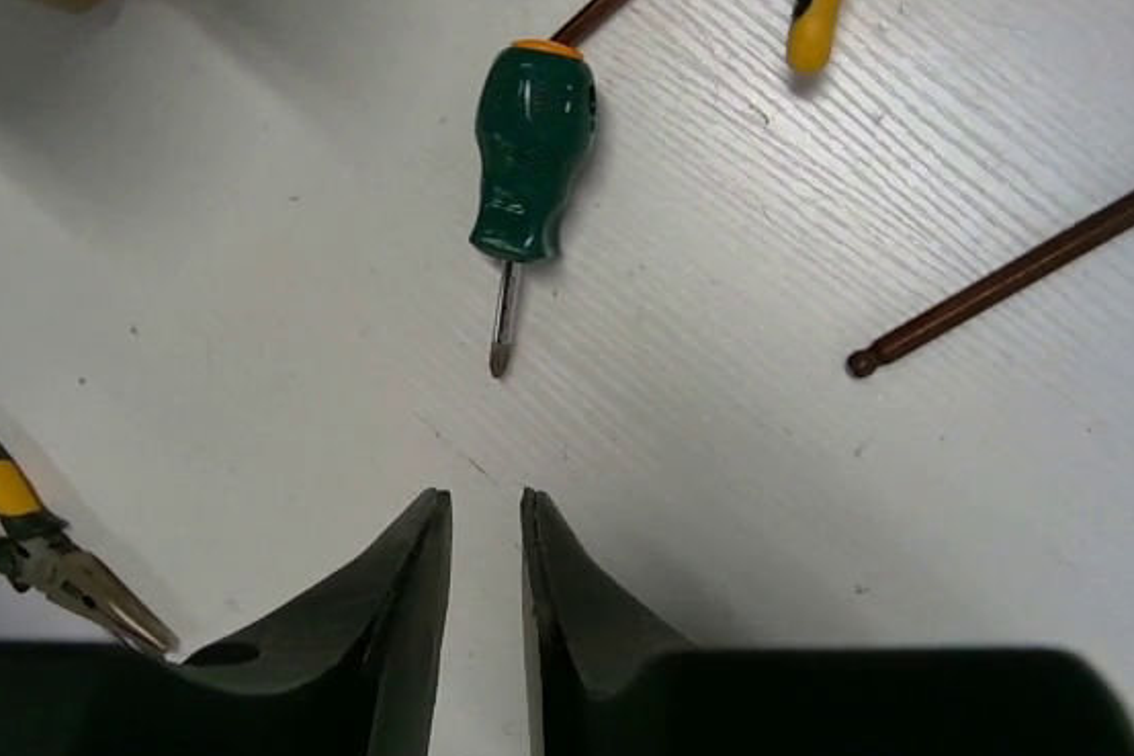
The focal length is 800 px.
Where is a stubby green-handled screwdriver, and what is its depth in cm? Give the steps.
Location: (539, 95)
Edges: (493, 375), (549, 42)
Size in the image = sqrt((549 - 493)^2 + (375 - 42)^2) = 338 px
True size: about 9.9 cm
Distance = focal length * true size / size in the image = 800 * 9.9 / 338 = 23.4 cm
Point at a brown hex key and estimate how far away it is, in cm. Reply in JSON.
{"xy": [1112, 222], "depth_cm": 20.0}
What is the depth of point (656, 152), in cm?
23.9
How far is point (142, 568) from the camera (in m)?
0.325
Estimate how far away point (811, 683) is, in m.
0.033
